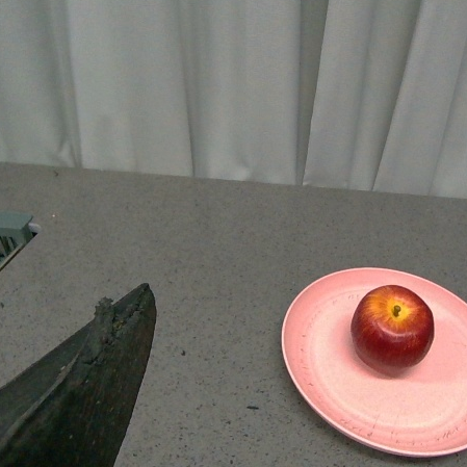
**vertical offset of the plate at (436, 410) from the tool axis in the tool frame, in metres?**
0.275m down

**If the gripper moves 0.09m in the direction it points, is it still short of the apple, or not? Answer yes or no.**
Yes

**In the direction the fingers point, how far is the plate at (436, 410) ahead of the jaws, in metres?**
0.166m

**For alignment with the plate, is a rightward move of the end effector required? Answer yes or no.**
Yes

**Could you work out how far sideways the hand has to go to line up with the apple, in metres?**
0.089m right

